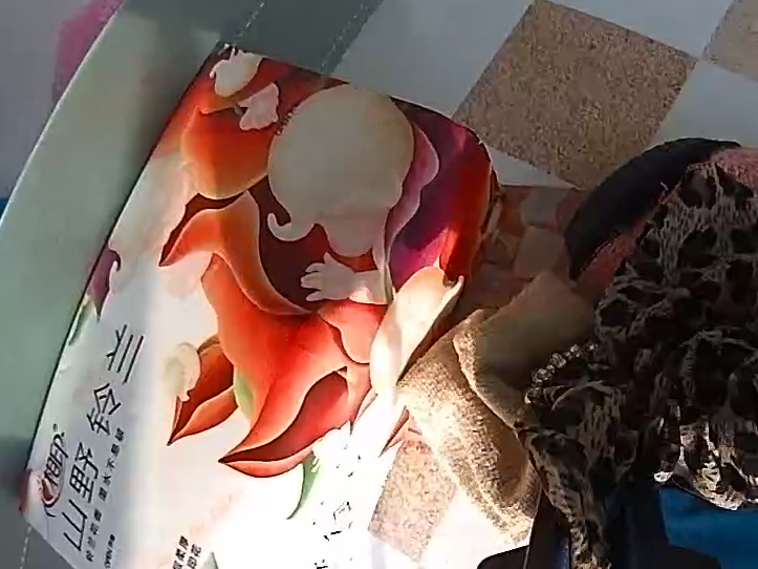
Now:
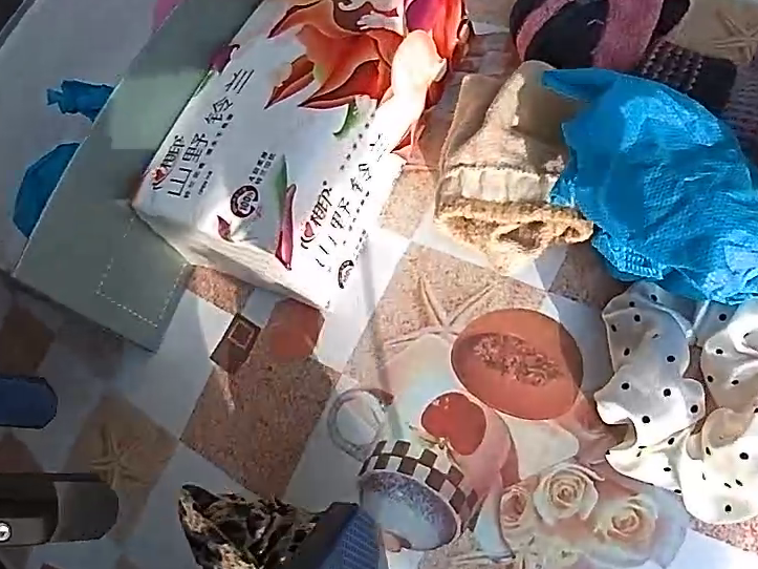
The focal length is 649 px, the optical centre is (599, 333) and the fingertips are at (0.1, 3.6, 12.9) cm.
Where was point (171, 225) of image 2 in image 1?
[83, 566]
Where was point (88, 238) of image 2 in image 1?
out of view
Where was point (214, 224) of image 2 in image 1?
out of view
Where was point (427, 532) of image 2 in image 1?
out of view
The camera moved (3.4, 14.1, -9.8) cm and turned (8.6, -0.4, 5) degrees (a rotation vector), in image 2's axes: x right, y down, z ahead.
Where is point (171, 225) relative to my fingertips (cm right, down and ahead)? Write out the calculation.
Same point in image 1: (83, 566)
Lens distortion: too large to triangulate
Depth by eye ≈ 21.8 cm
Right of the camera ≈ -17.3 cm
Down from the camera ≈ -4.4 cm
From the fingertips = (right, down, depth) − fingertips = (-17.3, -4.4, 21.8) − (0.1, 3.6, 12.9) = (-17.4, -8.0, 8.9) cm
If I closed now, would that point be between the fingertips? no
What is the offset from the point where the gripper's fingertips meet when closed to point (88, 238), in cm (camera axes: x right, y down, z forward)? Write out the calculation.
Same point in image 1: out of view, so can't triangulate
Depth by eye ≈ 20.6 cm
Right of the camera ≈ -21.3 cm
Down from the camera ≈ -3.9 cm
From the fingertips = (right, down, depth) − fingertips = (-21.3, -3.9, 20.6) − (0.1, 3.6, 12.9) = (-21.4, -7.5, 7.7) cm
If I closed now, would that point be between the fingertips? no
